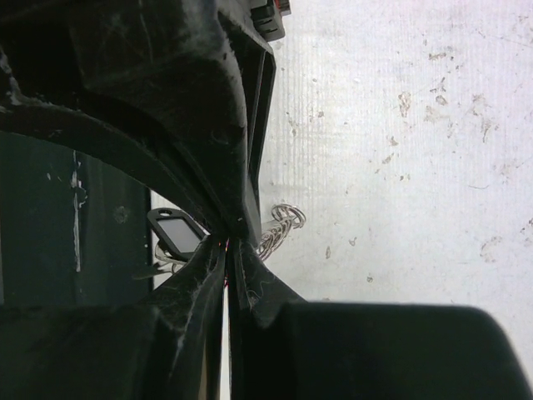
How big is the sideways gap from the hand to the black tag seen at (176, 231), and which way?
left by 2.4 centimetres
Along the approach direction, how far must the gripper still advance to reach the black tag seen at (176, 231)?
about 1.7 centimetres
